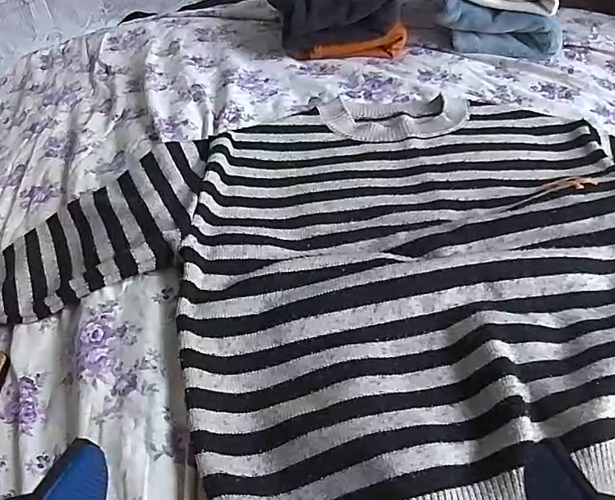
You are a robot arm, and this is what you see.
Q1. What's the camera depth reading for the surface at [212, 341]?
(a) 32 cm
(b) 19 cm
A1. a

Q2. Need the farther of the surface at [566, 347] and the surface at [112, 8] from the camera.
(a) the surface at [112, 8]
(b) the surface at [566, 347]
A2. a

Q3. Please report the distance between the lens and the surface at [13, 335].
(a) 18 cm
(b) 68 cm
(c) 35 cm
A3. c

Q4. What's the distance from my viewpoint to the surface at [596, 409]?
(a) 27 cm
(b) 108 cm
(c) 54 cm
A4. a

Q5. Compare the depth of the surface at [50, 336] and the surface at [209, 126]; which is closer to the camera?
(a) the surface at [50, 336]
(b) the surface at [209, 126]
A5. a

